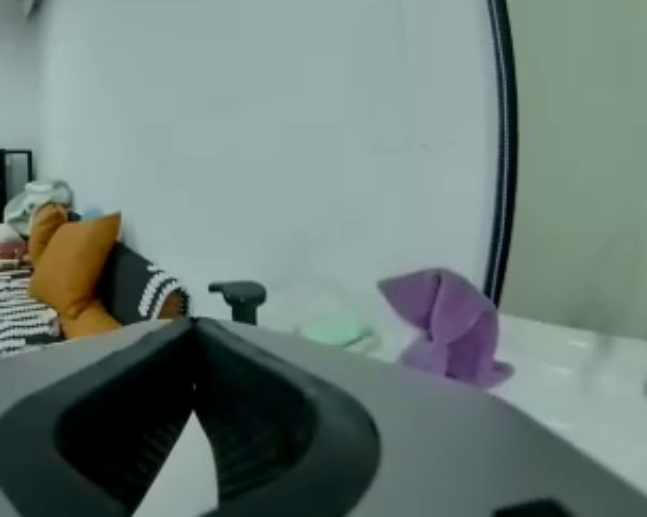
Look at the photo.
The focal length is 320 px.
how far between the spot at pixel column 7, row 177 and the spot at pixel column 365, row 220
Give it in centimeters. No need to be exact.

approximately 351 cm

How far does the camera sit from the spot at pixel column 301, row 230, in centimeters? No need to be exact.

approximately 55 cm

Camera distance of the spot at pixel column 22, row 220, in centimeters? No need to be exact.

approximately 132 cm

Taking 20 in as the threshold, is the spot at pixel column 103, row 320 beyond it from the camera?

yes

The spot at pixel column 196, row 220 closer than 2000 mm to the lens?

yes

